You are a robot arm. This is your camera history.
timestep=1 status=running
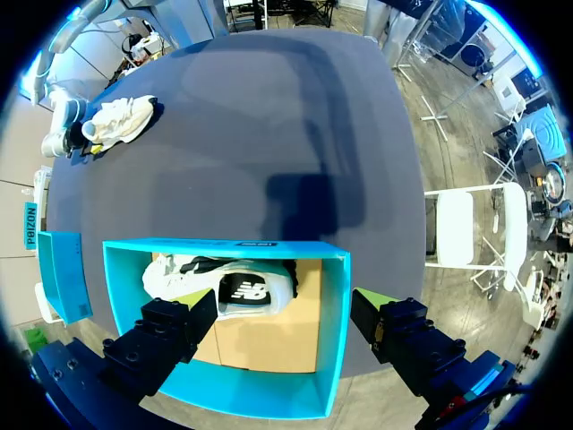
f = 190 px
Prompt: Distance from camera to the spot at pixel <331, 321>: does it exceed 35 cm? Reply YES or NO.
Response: NO

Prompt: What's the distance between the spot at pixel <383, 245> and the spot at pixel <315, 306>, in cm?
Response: 17

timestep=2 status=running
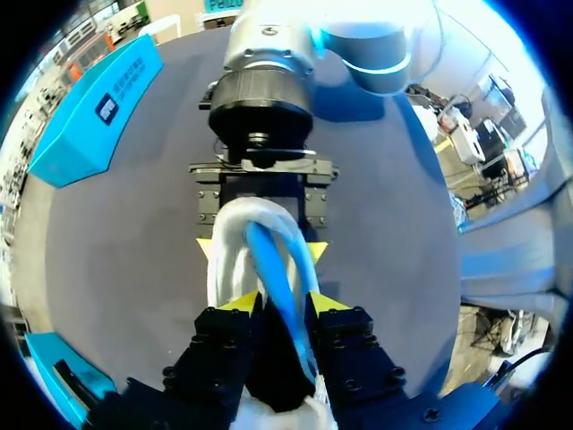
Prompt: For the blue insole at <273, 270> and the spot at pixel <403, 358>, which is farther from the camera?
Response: spot at pixel <403, 358>

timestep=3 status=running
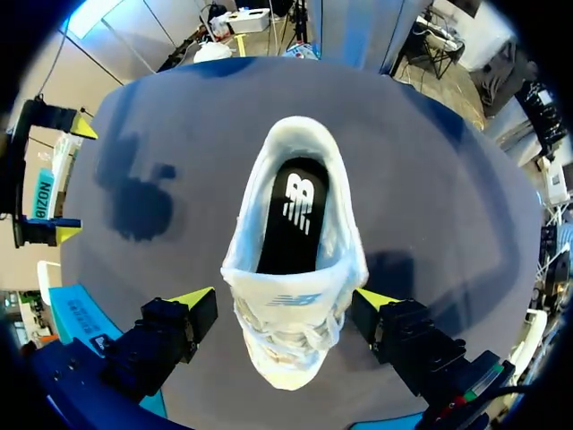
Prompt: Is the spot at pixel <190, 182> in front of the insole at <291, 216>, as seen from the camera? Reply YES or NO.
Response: NO

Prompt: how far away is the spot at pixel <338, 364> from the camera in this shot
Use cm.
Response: 20

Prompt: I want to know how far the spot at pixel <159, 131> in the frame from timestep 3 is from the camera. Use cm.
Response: 28

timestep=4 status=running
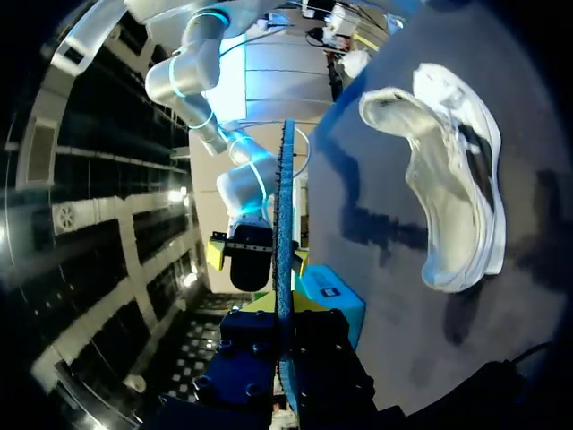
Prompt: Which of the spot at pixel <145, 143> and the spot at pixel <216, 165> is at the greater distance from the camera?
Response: spot at pixel <145, 143>

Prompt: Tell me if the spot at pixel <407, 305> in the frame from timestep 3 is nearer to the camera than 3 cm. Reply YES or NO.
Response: NO

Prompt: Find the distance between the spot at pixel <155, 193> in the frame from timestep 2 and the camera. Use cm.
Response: 22

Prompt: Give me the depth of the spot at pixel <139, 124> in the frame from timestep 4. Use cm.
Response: 339

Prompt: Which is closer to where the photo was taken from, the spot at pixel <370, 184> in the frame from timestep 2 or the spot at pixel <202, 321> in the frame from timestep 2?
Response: spot at pixel <202, 321> in the frame from timestep 2

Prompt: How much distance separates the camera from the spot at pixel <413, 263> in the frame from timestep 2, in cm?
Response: 22

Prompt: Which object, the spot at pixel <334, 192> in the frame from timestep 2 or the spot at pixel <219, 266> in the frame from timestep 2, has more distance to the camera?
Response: spot at pixel <334, 192> in the frame from timestep 2

